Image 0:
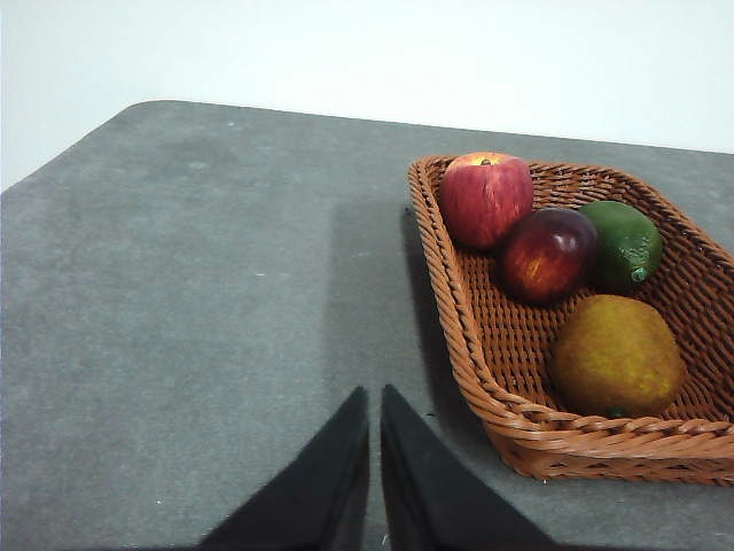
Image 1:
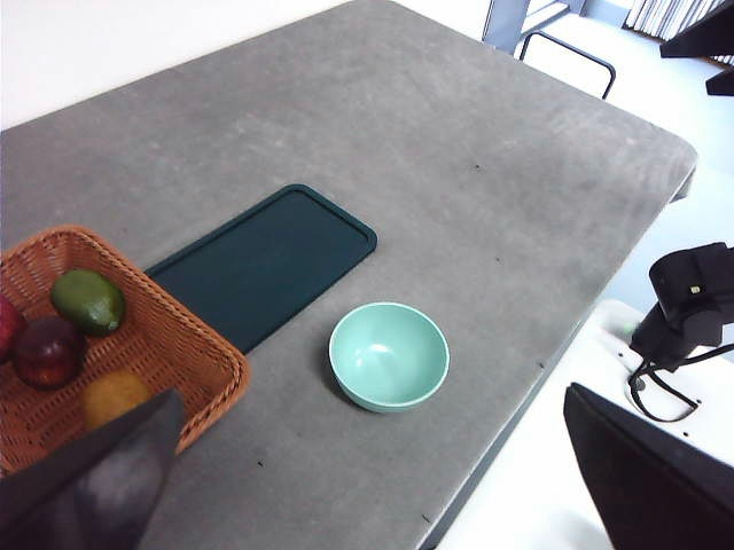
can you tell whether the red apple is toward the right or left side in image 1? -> Left
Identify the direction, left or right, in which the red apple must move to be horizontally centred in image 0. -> Left
